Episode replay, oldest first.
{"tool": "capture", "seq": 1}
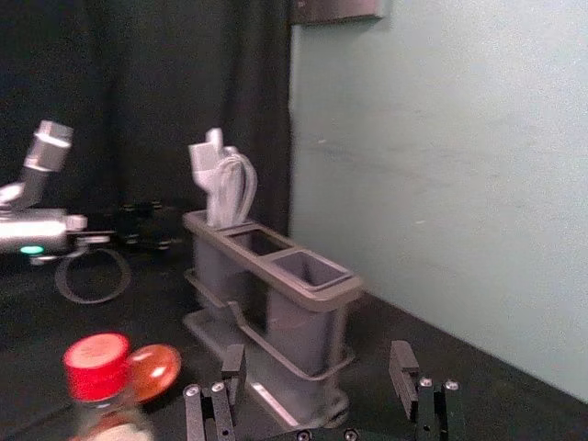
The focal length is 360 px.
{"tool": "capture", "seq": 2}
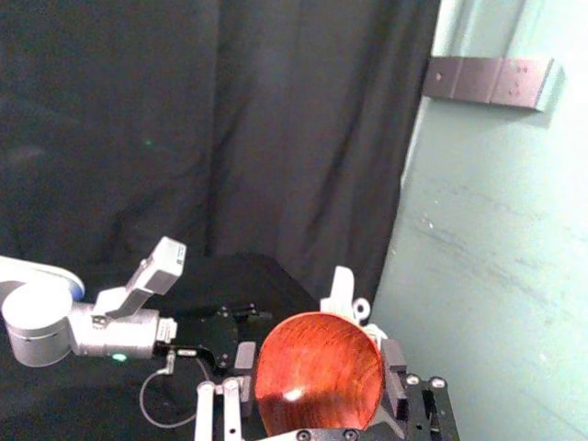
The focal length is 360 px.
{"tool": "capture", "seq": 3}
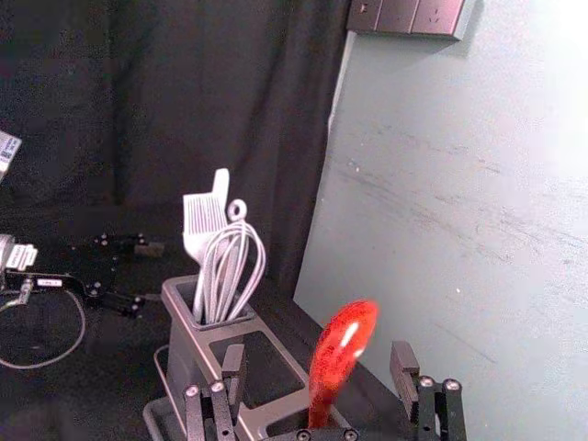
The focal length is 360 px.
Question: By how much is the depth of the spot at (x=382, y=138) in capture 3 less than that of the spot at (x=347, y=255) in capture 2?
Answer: 217 mm

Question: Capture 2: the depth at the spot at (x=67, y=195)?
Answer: 697 mm

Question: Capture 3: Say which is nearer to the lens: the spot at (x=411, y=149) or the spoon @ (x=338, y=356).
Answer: the spoon @ (x=338, y=356)

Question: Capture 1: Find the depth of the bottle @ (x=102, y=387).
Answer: 188 mm

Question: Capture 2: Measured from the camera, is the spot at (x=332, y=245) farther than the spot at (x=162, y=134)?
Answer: yes

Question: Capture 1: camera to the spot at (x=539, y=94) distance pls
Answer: 626 mm

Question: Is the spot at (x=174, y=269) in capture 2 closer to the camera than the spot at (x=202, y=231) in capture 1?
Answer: yes

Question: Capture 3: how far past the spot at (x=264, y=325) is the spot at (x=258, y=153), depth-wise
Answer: 613 mm

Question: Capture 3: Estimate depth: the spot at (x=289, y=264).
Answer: 1019 mm

